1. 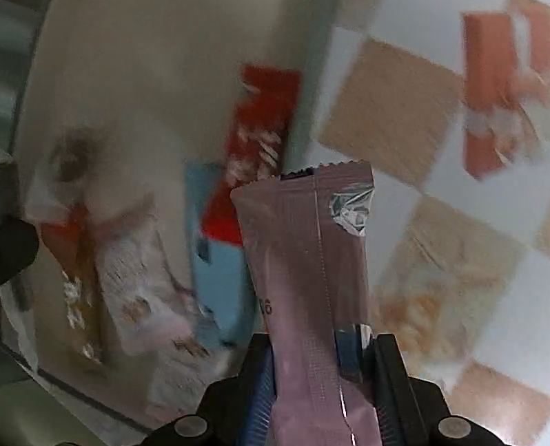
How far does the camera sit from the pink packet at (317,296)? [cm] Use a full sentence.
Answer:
The camera's distance to the pink packet at (317,296) comes out to 11.1 centimetres.
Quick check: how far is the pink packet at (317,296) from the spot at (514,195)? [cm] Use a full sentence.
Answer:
The spot at (514,195) lies at a distance from the pink packet at (317,296) of about 14.2 centimetres.
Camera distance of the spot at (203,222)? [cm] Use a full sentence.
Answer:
Seen from the camera, the spot at (203,222) lies at a depth of 22.0 centimetres.
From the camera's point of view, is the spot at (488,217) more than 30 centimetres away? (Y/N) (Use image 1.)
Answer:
N.
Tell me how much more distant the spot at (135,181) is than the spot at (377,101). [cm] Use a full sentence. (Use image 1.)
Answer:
The distance from the camera to the spot at (135,181) minus the distance to the spot at (377,101) comes out to 3.6 centimetres.
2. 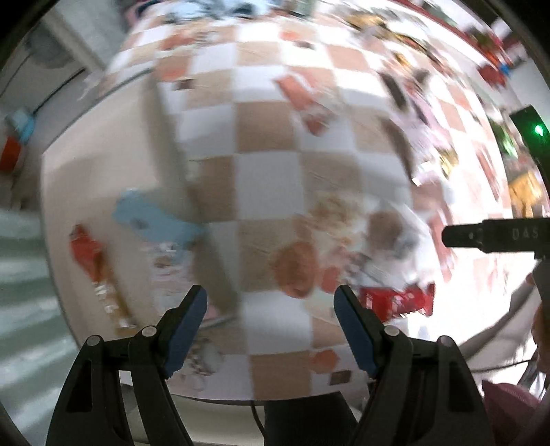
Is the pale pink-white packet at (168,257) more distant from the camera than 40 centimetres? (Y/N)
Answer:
N.
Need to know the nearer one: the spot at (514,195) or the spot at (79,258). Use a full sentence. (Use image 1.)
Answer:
Of the spot at (514,195) and the spot at (79,258), the camera is closer to the spot at (514,195).
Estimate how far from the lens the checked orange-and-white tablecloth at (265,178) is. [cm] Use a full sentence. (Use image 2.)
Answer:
From the look of it, the checked orange-and-white tablecloth at (265,178) is 20.6 centimetres from the camera.
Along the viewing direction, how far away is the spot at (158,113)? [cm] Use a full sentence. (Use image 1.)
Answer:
The spot at (158,113) has a depth from the camera of 24.8 centimetres.
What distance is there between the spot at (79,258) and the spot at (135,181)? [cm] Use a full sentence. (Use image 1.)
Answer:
The straight-line distance between the spot at (79,258) and the spot at (135,181) is 6.1 centimetres.
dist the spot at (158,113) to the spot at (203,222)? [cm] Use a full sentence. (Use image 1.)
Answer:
A string stretched from the spot at (158,113) to the spot at (203,222) would measure 8.1 centimetres.
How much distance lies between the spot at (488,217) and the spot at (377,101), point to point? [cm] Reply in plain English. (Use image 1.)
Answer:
Straight-line distance, the spot at (488,217) to the spot at (377,101): 8.5 centimetres.
